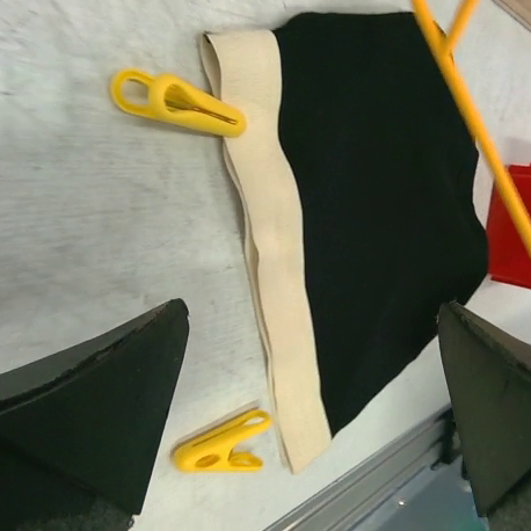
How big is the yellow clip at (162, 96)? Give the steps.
Physical size ≈ 5.6 cm
Edge pixels: (112, 84), (243, 117)
Apparent size = √((243 - 112)² + (117 - 84)²) = 135 px
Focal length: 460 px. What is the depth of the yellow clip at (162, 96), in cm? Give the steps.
Distance = focal length × physical size / apparent size = 460 × 5.6 / 135 = 19.1 cm
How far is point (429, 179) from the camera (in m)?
0.34
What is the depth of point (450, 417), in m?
0.50
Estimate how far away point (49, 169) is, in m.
0.17
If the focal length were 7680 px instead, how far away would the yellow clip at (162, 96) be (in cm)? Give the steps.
Distance = focal length × physical size / apparent size = 7680 × 5.6 / 135 = 318.6 cm
